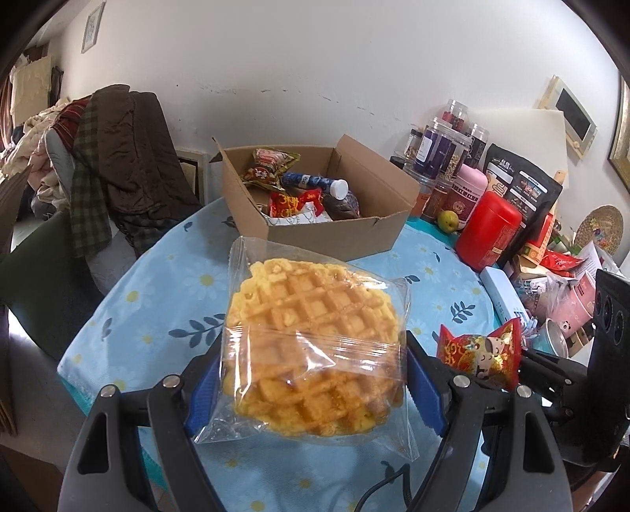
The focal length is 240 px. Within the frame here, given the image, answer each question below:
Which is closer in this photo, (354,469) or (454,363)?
(454,363)

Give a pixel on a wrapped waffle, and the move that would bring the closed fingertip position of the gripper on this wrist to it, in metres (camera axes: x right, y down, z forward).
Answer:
(313,347), offset (0.000, -0.005, -0.046)

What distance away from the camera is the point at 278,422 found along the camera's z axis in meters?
0.07

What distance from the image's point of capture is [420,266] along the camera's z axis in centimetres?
38.1

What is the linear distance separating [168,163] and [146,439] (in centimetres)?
87.1

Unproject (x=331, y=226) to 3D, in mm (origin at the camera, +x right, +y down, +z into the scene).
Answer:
(19, -45, 268)

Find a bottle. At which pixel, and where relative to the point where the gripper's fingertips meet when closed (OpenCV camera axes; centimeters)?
(315, 182), offset (0.3, -17.8, 26.5)

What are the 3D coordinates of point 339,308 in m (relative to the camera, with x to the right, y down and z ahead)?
(0.010, 0.017, 0.096)

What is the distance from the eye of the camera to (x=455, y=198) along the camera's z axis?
0.49m

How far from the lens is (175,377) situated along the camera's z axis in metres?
0.07

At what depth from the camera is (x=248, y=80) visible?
0.59 m

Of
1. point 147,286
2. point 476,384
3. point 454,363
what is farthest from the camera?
point 147,286

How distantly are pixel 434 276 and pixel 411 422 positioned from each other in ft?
0.82

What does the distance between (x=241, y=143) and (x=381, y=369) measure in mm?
860

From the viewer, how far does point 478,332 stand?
293 mm

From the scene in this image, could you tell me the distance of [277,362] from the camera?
80 millimetres

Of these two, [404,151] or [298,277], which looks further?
[404,151]

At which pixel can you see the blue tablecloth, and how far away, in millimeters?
[165, 315], 215 millimeters

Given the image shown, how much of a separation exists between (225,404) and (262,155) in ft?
1.18

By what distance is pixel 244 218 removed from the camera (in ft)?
0.94
